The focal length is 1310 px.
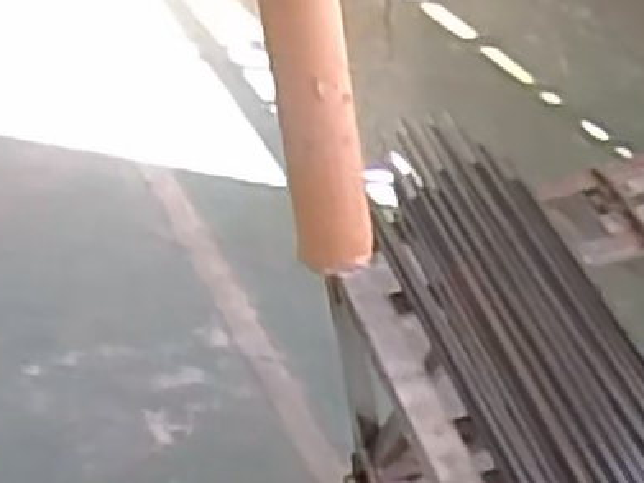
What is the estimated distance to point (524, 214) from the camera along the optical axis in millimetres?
1589

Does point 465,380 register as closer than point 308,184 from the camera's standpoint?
Yes

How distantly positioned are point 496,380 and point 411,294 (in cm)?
17.4

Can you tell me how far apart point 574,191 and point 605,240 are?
11.2 centimetres

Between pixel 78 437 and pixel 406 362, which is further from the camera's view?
pixel 78 437

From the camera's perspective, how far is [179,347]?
244.8 cm

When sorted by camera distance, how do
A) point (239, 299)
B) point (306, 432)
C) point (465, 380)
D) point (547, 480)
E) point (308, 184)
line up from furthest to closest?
point (239, 299), point (306, 432), point (308, 184), point (465, 380), point (547, 480)

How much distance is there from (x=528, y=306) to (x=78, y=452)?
3.455 ft

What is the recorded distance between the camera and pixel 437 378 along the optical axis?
139.6 cm

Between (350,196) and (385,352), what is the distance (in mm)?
227

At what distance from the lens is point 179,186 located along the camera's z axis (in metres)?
2.912

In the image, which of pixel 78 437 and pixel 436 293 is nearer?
pixel 436 293

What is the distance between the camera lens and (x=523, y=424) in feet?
4.290

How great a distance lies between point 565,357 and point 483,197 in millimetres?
301

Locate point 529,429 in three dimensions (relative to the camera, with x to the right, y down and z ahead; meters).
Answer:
(0.206, 0.186, 1.298)

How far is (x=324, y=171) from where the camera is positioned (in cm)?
148.6

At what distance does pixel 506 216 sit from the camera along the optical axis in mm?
1588

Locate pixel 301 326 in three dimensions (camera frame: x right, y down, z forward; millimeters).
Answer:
(-37, 154, 2392)

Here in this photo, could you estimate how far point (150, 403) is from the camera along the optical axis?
7.625ft

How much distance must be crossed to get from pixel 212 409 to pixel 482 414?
1011 mm

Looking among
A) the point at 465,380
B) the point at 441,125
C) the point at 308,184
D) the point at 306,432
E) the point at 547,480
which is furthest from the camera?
the point at 306,432

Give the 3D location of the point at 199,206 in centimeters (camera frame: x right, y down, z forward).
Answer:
(-26.4, -7.7, 284.1)

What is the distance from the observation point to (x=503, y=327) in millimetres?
1440
